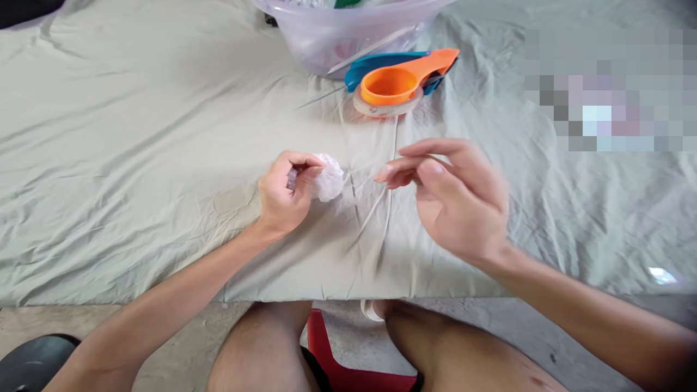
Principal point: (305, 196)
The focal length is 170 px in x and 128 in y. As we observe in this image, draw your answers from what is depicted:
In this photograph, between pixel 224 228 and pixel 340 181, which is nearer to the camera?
pixel 340 181

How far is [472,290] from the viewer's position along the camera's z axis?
0.702 ft

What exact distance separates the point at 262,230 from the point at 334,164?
14.2cm

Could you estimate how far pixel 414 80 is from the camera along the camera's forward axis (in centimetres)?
24.9

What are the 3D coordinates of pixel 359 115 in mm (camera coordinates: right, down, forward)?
(95, -189, 301)

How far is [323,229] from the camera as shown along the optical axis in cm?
25.0

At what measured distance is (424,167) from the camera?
13.1 cm

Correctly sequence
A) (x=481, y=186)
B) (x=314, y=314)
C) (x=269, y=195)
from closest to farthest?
1. (x=481, y=186)
2. (x=269, y=195)
3. (x=314, y=314)

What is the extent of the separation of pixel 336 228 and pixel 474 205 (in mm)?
159

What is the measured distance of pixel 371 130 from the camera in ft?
0.951

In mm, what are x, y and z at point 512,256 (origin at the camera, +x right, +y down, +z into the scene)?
(168, 64, 139)

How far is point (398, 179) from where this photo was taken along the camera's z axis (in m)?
0.164

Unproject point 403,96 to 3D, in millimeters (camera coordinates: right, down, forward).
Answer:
(142, -193, 248)

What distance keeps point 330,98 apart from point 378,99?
0.348 ft

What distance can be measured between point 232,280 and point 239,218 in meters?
0.114

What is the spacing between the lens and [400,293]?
22.0 cm

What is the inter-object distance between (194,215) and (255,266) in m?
0.148

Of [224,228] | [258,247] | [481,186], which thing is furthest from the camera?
[224,228]

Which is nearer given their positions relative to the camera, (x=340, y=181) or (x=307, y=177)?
(x=307, y=177)

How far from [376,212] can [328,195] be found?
8.9 centimetres

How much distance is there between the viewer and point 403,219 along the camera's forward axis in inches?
9.64

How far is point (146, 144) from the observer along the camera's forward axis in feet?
1.059

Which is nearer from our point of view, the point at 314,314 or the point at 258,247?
the point at 258,247
